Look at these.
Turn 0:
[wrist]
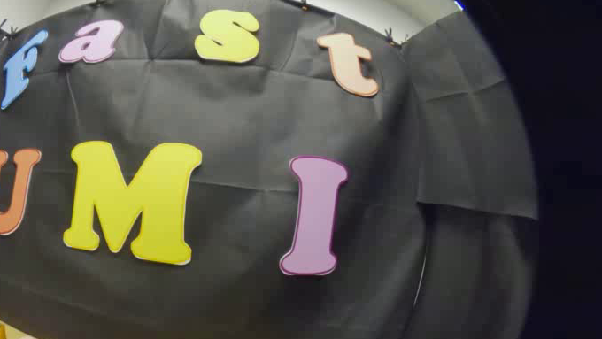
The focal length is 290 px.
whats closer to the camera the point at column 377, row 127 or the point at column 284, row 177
the point at column 284, row 177
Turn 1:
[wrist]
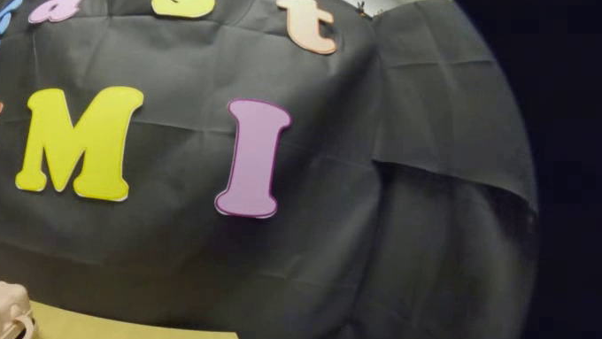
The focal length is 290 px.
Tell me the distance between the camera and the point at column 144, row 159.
~62 cm
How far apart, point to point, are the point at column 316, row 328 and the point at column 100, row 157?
~86 cm
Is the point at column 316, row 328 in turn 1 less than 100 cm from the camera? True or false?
true
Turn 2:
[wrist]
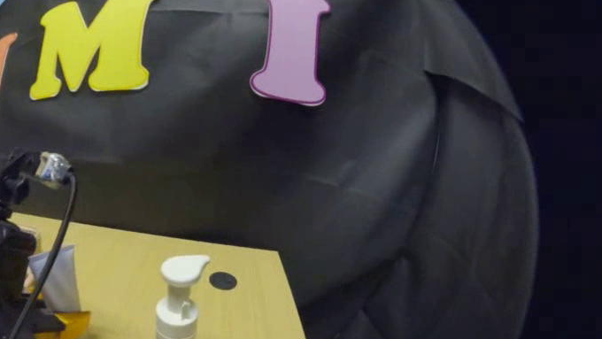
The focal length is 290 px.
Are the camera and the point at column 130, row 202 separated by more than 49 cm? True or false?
true
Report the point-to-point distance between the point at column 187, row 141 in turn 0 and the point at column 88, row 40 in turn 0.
~57 cm
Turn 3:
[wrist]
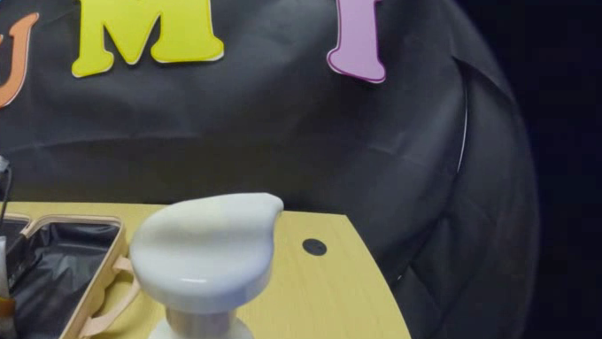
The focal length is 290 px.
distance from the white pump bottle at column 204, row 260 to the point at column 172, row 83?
~63 cm
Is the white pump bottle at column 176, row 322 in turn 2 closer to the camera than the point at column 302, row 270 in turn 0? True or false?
true
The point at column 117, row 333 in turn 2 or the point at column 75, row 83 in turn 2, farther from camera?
the point at column 75, row 83 in turn 2
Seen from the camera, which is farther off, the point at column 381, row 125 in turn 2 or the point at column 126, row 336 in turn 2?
the point at column 381, row 125 in turn 2
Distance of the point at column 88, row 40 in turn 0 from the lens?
~70 cm
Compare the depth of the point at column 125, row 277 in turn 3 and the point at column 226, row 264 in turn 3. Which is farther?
the point at column 125, row 277 in turn 3
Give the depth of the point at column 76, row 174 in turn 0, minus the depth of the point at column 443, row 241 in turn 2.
-13 cm
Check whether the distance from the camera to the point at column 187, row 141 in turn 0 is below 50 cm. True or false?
false
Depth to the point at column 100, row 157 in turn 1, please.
~58 cm
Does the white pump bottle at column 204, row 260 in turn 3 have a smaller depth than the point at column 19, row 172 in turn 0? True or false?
true
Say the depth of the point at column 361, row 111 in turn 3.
~72 cm
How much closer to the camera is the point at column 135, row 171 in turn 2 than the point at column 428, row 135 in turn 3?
19 cm
